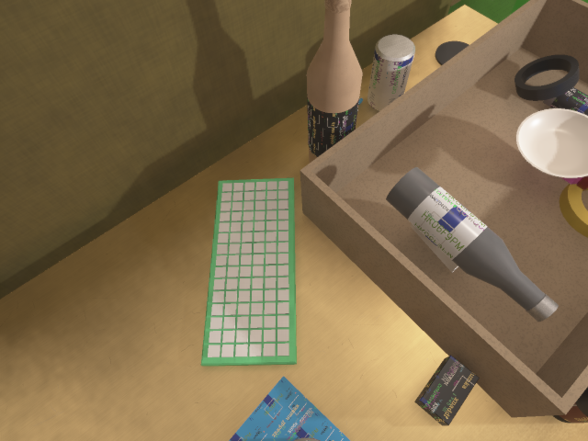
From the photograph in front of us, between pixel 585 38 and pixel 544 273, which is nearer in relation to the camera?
pixel 544 273

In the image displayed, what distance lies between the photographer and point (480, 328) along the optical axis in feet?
1.397

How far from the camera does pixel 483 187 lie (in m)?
0.645

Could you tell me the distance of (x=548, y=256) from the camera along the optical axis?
0.583m

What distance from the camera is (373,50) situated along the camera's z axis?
84.4cm

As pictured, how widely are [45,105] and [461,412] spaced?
2.132 feet

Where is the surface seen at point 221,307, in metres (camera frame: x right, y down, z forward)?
(-0.104, 0.125, 0.558)

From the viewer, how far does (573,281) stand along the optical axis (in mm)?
563

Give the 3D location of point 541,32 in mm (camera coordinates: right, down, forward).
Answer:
(479, -364, 750)

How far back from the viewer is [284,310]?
0.551 meters

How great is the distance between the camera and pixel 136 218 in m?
0.655

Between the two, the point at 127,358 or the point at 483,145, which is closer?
the point at 127,358

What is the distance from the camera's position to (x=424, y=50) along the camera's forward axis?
0.813 meters

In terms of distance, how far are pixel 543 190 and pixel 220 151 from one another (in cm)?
57.1

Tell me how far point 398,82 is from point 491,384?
0.487 meters

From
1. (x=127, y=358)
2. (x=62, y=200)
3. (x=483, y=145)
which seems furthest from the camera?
(x=483, y=145)

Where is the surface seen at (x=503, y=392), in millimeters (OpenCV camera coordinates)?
(250, 206, 464)

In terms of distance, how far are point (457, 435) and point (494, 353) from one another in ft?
0.459

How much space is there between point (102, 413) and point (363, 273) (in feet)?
1.338

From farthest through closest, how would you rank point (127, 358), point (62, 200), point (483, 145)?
point (483, 145) > point (62, 200) > point (127, 358)

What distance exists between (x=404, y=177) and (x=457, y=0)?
2.197 metres

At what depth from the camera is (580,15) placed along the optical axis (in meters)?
0.683

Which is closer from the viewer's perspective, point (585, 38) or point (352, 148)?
point (352, 148)
